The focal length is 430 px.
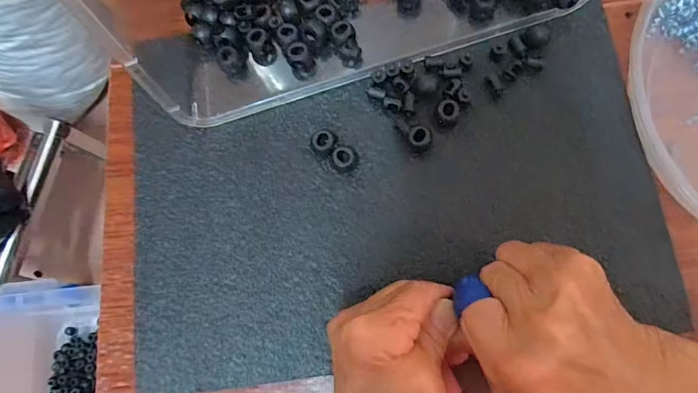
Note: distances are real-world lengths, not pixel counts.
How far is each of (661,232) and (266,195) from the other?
0.25 meters

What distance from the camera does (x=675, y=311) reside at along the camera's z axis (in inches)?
10.04

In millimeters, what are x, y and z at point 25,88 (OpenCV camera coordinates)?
(-596, -199, 810)

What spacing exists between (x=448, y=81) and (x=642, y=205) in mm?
143

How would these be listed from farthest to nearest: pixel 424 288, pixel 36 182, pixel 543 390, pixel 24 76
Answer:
pixel 24 76 → pixel 36 182 → pixel 424 288 → pixel 543 390

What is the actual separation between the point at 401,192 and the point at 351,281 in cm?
6.6

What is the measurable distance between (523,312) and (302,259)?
141mm

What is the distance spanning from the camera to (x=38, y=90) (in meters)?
0.82

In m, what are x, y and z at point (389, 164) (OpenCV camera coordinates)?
(0.027, -0.022, 0.289)

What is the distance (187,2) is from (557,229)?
29.8 centimetres

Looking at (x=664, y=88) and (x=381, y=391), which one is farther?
(x=664, y=88)

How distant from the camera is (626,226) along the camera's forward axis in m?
0.27

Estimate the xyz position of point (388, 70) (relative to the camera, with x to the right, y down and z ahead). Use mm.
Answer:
(27, -85, 291)

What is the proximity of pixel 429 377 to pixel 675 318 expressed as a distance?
0.17 m

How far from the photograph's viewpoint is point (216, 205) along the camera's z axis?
29.7cm

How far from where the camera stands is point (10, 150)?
28.13 inches

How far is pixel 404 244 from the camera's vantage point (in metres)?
0.28

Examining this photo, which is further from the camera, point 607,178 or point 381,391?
point 607,178

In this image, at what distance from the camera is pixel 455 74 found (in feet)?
0.95

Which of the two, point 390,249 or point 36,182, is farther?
point 36,182

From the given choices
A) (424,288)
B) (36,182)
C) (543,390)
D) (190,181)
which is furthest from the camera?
(36,182)

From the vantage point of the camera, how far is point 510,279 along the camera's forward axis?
8.39 inches

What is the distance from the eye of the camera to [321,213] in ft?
0.94
